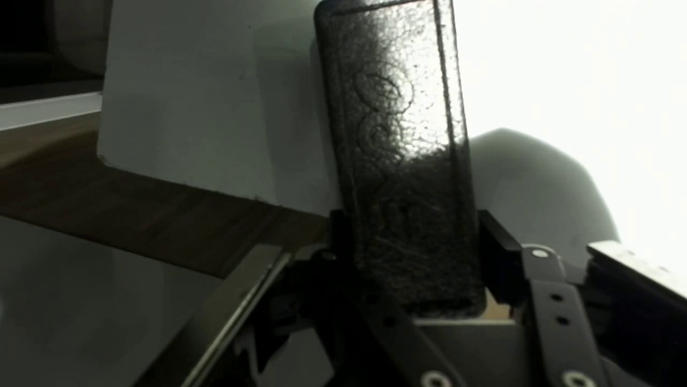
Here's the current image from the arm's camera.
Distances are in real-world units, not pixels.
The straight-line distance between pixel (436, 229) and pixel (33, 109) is 928 mm.
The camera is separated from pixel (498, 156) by 177 mm.
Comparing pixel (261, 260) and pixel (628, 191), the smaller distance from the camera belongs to pixel (261, 260).
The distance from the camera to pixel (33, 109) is 786 mm.
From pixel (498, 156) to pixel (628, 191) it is 57 mm.
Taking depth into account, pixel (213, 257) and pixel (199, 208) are 122 mm apart.
